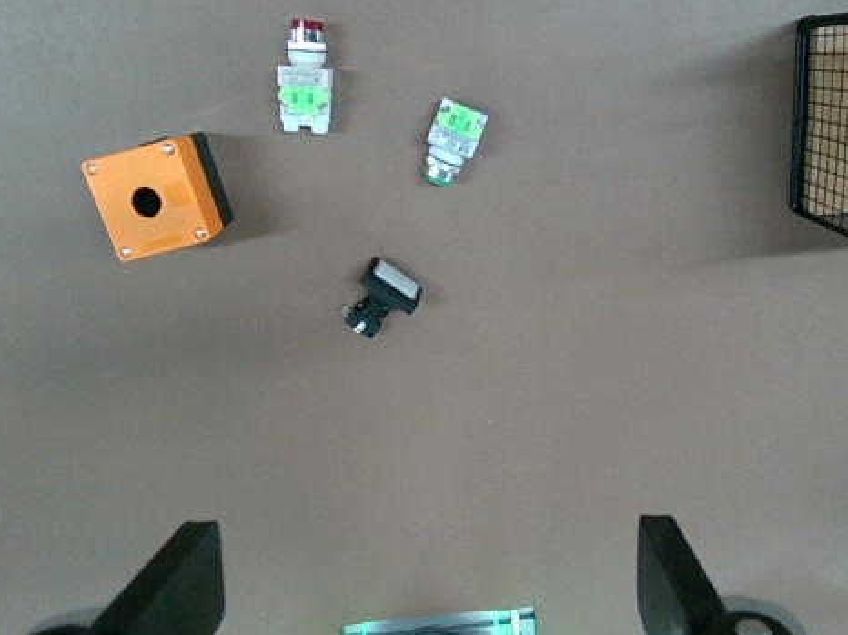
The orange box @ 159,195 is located 427 mm from the end effector's fingertips.
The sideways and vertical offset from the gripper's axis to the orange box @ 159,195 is 223 mm to the left and 84 mm up.
